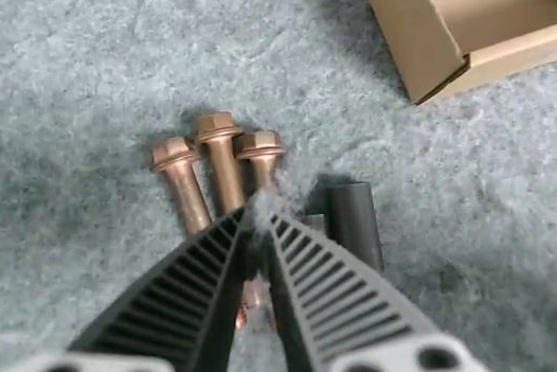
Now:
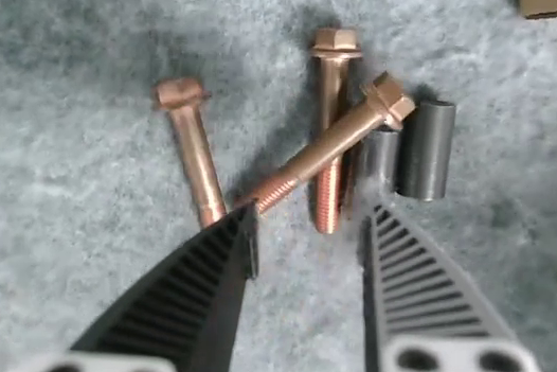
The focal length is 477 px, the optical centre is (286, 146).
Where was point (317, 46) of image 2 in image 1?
[243, 149]
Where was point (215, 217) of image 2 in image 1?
hidden
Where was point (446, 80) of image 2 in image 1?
[365, 166]
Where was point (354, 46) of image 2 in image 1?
[274, 144]
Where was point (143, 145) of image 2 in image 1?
[99, 275]
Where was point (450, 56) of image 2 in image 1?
[363, 145]
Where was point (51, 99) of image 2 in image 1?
[9, 245]
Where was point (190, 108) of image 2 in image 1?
moved
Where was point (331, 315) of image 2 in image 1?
out of view
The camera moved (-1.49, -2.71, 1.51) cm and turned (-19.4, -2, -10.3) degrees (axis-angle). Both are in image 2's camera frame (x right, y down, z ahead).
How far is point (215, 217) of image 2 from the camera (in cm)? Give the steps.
Match in image 1: hidden, so can't triangulate
Depth by eye: about 17.4 cm
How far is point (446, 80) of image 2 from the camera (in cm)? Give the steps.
Match in image 1: (365, 166)
Lens distortion: small
With the camera's turn undone = (365, 166) rotated by (19.4, 2, 10.3) degrees = (396, 17)
Parallax in y = 17 - 80 = -63 px
Pixels from centre = 17 - 146 = -129 px
Depth = (focal length * move down - pixels from centre * move ahead) / parallax = (477 * (-2.71) - (-129) * 1.51) / (-63) = (-1292.67 - (-194.79)) / (-63) = -1097.88 / (-63) = 17.4 cm
